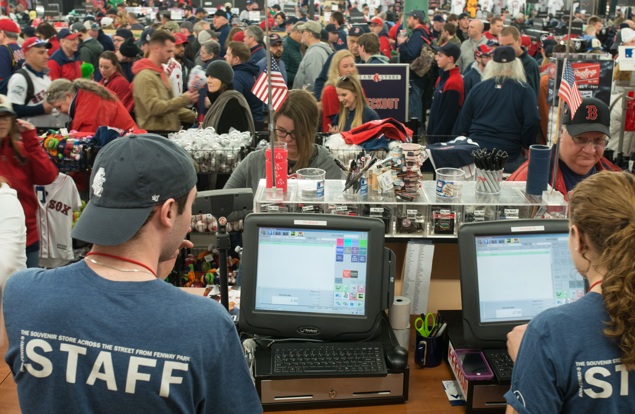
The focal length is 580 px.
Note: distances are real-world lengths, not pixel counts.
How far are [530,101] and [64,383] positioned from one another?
489 cm

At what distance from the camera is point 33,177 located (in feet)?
12.4

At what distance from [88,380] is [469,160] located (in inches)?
125

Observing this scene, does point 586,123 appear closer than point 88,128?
Yes

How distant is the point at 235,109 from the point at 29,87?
228cm

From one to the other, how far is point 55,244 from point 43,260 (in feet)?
0.57

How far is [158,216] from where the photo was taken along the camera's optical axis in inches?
52.4

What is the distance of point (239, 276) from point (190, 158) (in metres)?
0.95

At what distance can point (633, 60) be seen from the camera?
6462 millimetres

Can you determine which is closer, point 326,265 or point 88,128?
point 326,265

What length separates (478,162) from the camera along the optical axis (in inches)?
91.5

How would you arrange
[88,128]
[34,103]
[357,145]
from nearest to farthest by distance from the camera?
[357,145] → [88,128] → [34,103]

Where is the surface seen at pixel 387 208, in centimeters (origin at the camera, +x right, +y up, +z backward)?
(27, -1, -227)

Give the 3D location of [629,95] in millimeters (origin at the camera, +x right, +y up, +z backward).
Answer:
(3394, 1212, -6197)

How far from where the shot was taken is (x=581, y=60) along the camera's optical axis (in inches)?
241

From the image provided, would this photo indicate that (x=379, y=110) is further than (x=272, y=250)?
Yes

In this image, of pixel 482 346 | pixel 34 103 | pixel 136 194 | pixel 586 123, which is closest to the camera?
pixel 136 194

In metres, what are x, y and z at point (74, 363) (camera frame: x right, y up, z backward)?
(-0.51, -0.33, -1.23)

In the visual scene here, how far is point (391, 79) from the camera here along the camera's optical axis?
6831mm

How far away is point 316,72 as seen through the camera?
7.73m

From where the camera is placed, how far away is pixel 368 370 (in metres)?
1.90

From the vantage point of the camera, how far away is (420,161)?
234 centimetres

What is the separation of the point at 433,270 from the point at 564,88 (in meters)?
1.04
